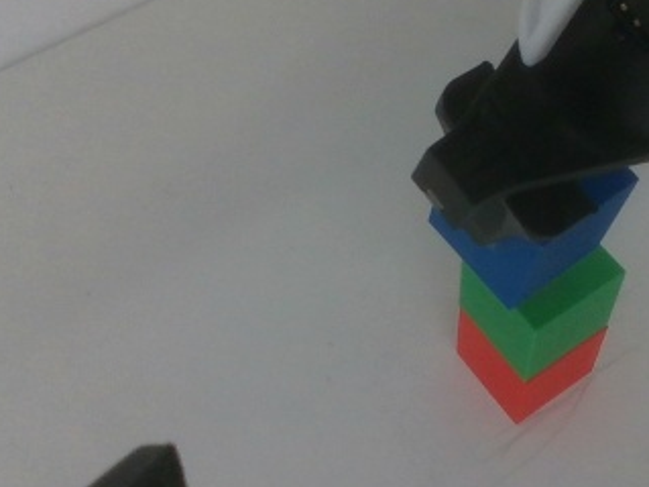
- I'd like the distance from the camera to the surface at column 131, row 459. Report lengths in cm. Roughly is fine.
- Approx. 12 centimeters.
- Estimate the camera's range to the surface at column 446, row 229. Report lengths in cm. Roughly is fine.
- Approx. 35 centimeters.
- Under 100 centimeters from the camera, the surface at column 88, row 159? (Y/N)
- Y.
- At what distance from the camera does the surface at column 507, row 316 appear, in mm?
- Approx. 377 millimeters.
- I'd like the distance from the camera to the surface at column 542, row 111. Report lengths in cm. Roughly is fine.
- Approx. 25 centimeters.
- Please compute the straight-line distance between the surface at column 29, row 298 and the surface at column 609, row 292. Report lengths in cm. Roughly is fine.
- Approx. 32 centimeters.
